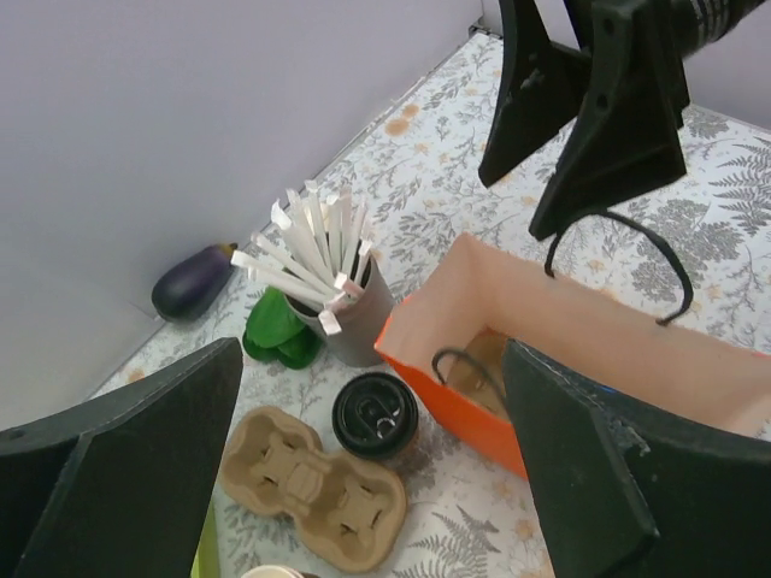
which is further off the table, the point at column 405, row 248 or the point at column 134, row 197 the point at column 134, row 197
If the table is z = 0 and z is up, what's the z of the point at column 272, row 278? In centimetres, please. about 19.5 centimetres
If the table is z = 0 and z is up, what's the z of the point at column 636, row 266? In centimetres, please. about 0.0 centimetres
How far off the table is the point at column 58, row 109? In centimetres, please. about 30.9 centimetres
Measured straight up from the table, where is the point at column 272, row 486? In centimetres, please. about 2.7 centimetres
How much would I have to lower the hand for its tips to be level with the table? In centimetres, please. about 42.5 centimetres
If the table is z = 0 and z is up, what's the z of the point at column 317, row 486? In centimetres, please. about 6.2 centimetres
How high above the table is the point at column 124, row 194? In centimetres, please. about 18.9 centimetres
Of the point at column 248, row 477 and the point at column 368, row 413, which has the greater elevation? the point at column 368, row 413
